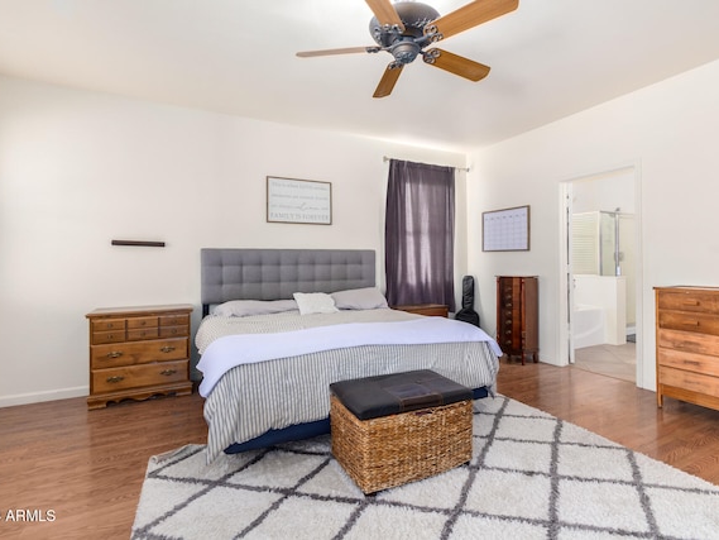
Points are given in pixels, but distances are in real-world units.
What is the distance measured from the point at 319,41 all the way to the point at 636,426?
3570 millimetres

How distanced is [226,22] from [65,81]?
6.44 feet

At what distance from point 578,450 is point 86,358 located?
163 inches

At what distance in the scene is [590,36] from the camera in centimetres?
266

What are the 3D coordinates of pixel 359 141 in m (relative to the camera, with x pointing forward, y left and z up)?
(4.94, 0.00, 1.64)

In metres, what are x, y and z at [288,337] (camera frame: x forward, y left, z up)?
(2.53, 0.46, -0.44)

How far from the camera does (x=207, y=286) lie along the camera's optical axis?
403 cm

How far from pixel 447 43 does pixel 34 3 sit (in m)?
2.63

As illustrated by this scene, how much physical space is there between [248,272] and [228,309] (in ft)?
1.95

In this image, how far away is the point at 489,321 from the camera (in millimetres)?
5399

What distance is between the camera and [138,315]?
3451 millimetres

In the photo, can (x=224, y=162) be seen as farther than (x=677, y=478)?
Yes

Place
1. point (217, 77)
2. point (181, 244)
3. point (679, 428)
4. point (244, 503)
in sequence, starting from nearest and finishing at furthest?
point (244, 503) < point (679, 428) < point (217, 77) < point (181, 244)

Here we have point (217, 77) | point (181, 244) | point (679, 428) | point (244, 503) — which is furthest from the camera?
point (181, 244)

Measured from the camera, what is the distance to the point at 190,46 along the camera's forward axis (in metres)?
2.85

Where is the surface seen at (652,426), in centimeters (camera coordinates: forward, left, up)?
(273, -211, -113)

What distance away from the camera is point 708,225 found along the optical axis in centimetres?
311

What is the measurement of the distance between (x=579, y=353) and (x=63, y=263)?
5824mm

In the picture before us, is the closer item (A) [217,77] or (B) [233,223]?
(A) [217,77]

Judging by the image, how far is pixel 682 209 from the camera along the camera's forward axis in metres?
3.26

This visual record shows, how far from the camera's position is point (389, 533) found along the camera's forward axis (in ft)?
5.52

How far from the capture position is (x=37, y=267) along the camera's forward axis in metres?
3.51
